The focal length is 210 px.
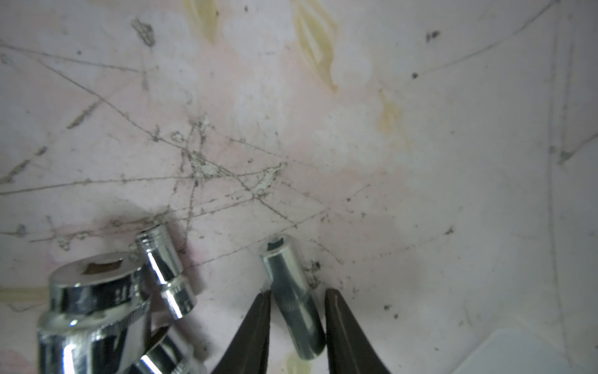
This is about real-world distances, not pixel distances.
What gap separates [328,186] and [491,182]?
0.223 feet

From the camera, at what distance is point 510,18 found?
0.075 metres

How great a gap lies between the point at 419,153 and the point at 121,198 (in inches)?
4.90

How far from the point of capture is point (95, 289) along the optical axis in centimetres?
6.9

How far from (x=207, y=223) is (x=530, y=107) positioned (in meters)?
0.136

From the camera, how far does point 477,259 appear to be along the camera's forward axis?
9.3cm

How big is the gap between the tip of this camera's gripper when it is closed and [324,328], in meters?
0.019

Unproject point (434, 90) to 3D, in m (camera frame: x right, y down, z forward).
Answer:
(0.053, -0.033, 0.080)

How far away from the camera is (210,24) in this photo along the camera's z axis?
0.076 m

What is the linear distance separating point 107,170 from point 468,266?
0.160 m

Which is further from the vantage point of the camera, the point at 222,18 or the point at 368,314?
the point at 368,314

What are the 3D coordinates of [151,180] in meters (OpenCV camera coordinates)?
(-0.060, -0.001, 0.087)

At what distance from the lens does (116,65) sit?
7.8cm

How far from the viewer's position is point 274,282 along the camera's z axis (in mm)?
84

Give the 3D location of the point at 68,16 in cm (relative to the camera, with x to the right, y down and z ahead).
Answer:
(-8.2, -5.6, 7.5)

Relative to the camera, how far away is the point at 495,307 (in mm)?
98

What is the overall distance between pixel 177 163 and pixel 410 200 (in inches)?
3.83

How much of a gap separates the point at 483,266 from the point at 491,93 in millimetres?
69

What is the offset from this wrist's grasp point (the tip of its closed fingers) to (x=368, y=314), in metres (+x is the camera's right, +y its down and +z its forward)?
(0.034, 0.007, 0.004)

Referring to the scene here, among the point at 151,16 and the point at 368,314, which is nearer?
the point at 151,16

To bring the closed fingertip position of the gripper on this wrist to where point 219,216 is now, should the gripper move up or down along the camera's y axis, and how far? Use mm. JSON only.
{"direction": "up", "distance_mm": 37}

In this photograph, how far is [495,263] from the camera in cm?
9.4

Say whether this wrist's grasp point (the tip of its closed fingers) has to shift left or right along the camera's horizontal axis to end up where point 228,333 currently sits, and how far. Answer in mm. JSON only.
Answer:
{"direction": "left", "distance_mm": 33}

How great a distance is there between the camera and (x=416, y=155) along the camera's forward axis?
0.085 m
